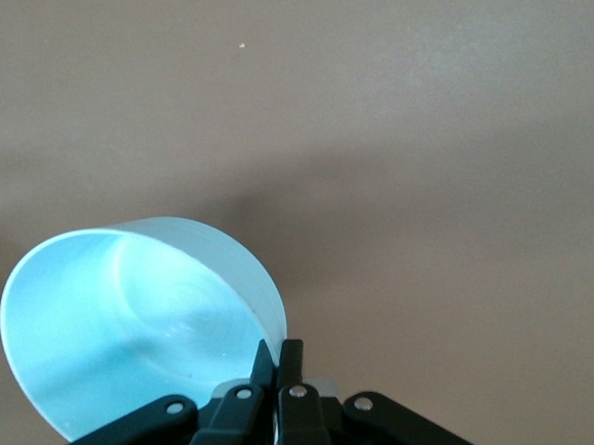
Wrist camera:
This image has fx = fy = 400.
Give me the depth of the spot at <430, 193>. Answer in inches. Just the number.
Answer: 15.3
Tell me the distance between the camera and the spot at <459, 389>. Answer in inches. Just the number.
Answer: 17.3
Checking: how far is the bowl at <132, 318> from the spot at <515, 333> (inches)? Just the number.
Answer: 15.2
